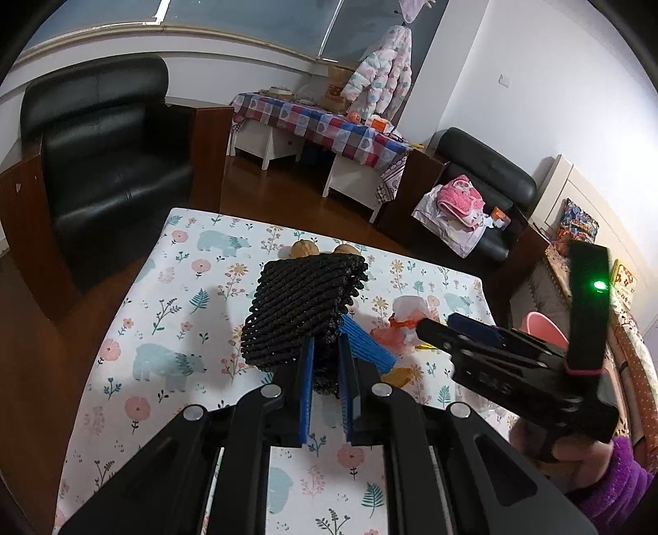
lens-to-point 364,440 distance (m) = 0.06
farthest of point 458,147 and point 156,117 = point 458,147
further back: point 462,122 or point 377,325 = point 462,122
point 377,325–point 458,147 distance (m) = 1.67
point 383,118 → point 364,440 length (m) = 1.81
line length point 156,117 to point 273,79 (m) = 1.25
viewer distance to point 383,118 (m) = 1.43
